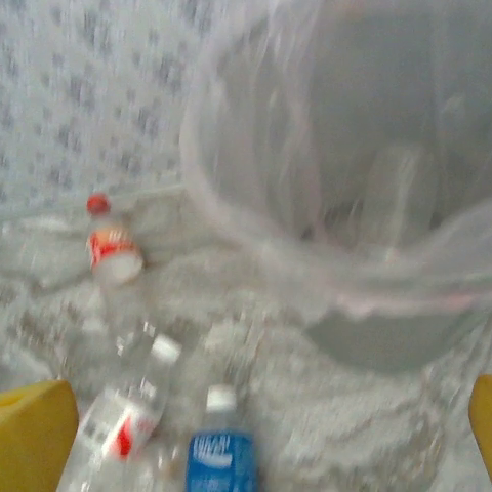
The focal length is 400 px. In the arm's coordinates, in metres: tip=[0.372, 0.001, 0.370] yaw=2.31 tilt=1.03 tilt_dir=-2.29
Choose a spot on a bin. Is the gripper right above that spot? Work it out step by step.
Bin: pixel (248, 236)
Going straight down, the gripper lands at: (341, 478)
Offset right in the image ≈ -0.023 m
Offset up in the image ≈ 0.090 m
Image right, in the arm's axes = (cos(yaw), sin(yaw)) = (cos(2.31), sin(2.31)) = (-0.674, 0.739)
Image up, in the arm's axes = (-sin(yaw), cos(yaw)) = (-0.739, -0.674)
Move = offset right × image right + offset up × image up = -0.023 × (-0.674, 0.739) + 0.090 × (-0.739, -0.674) = (-0.051, -0.078) m
Goal = tip + move = (0.372, 0.001) + (-0.051, -0.078) = (0.321, -0.077) m
Distance to move = √((-0.051)² + (-0.078)²) = 0.093 m
Lined up (within 0.02 m)? 0.093 ≥ 0.02, so no
